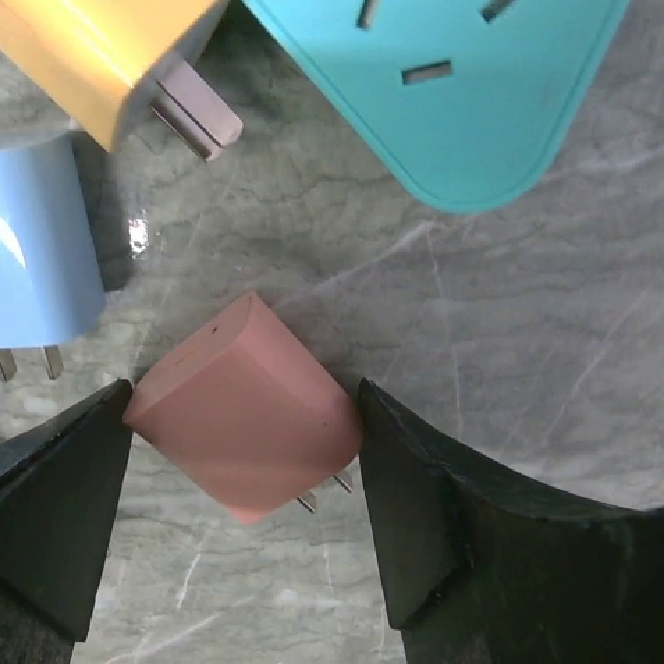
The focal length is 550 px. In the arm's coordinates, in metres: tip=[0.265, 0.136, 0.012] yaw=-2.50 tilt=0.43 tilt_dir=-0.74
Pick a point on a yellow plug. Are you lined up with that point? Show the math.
Yellow plug: at (106, 54)
Where the gripper would land: (241, 394)
Offset right in the image ≈ -0.012 m
Offset up in the image ≈ 0.083 m
Image right, in the arm's axes = (cos(yaw), sin(yaw)) = (cos(-2.50), sin(-2.50)) = (-0.801, -0.598)
Image up, in the arm's axes = (-sin(yaw), cos(yaw)) = (0.598, -0.801)
Move = offset right · image right + offset up · image up = -0.012 · (-0.801, -0.598) + 0.083 · (0.598, -0.801) = (0.059, -0.059) m
Goal = tip + move = (0.265, 0.136) + (0.059, -0.059) = (0.324, 0.077) m
Length of the move = √(0.059² + (-0.059)²) = 0.083 m
Lined up (within 0.02 m)? 0.083 ≥ 0.02, so no
